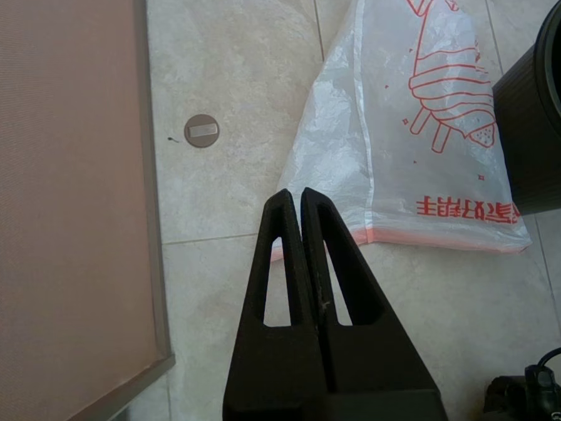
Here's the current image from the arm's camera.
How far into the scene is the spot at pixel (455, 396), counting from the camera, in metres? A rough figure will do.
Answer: approx. 0.62 meters
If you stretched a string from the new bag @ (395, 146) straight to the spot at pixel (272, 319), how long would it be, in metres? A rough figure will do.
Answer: approx. 0.31 meters
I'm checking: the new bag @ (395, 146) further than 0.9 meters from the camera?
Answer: no
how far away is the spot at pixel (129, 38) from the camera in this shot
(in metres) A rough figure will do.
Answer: approx. 0.61 meters
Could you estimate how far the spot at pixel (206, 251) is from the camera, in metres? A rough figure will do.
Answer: approx. 0.65 meters
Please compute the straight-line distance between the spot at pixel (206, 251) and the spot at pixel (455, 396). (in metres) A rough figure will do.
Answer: approx. 0.44 meters
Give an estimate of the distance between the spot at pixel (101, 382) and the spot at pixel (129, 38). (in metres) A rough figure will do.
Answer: approx. 0.49 meters
